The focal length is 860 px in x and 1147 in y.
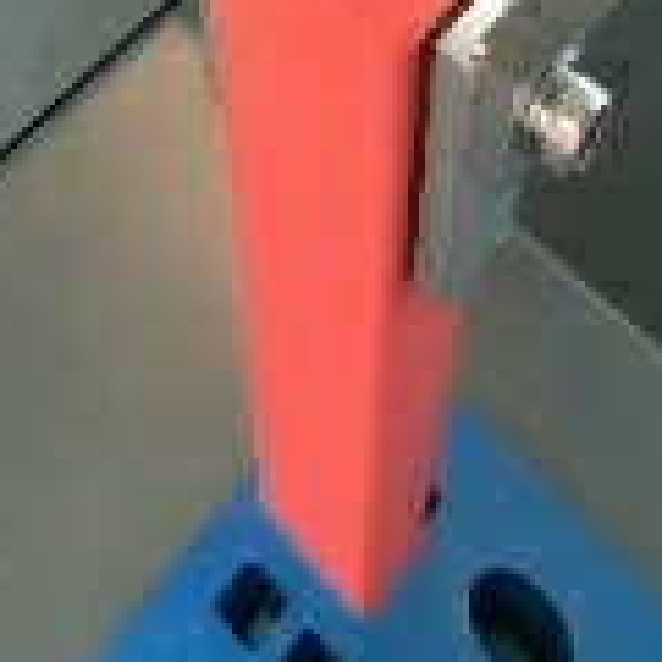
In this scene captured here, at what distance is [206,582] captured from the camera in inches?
14.00

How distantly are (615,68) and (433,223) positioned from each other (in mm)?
322

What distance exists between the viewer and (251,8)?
0.13 meters

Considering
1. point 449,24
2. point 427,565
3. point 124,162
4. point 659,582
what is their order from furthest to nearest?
point 124,162
point 659,582
point 427,565
point 449,24

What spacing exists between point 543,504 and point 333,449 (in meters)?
0.20

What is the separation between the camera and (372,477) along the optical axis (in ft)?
0.59

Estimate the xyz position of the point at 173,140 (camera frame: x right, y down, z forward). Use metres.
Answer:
(-0.097, -0.088, 0.527)

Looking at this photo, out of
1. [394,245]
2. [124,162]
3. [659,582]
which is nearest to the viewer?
[394,245]

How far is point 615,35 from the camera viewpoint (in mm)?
409

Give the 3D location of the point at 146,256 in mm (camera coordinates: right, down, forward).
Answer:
(-106, -32, 489)

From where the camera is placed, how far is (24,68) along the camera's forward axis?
53.3 centimetres

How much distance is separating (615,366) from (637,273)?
38mm

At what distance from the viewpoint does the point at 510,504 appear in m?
0.37

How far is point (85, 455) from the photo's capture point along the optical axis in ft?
1.43

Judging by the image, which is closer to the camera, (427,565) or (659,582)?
(427,565)

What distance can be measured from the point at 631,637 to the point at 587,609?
1.8cm

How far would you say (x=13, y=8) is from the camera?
0.53m

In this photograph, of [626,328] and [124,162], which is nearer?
[626,328]

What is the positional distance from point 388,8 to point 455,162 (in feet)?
0.06

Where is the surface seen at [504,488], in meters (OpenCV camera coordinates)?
(0.074, 0.050, 0.369)

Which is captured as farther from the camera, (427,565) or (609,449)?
(609,449)

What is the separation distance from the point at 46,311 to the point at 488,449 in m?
0.25

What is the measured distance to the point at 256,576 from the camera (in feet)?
1.20
